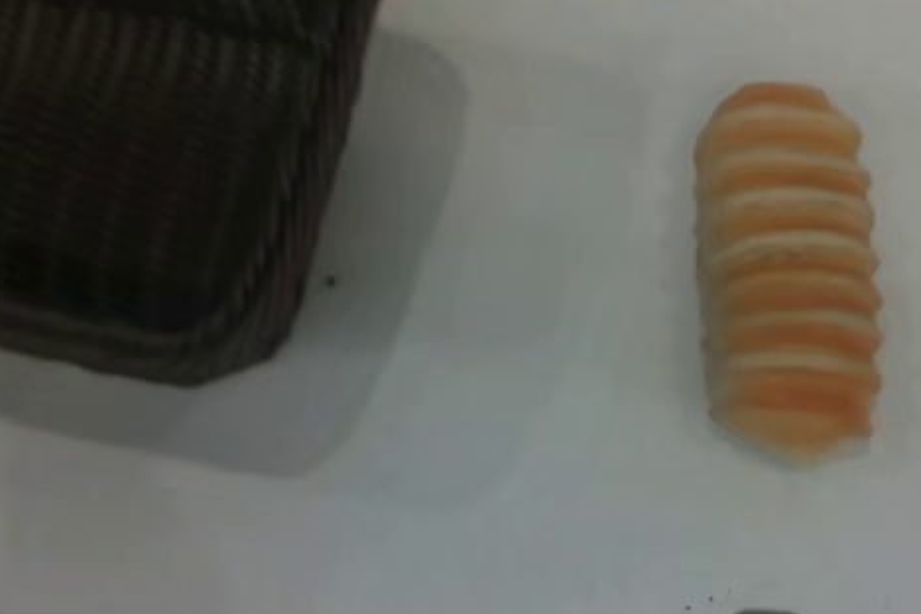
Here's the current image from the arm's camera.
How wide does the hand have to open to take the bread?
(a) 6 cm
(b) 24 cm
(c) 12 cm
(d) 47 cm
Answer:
a
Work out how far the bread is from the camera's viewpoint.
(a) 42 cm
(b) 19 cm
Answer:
a
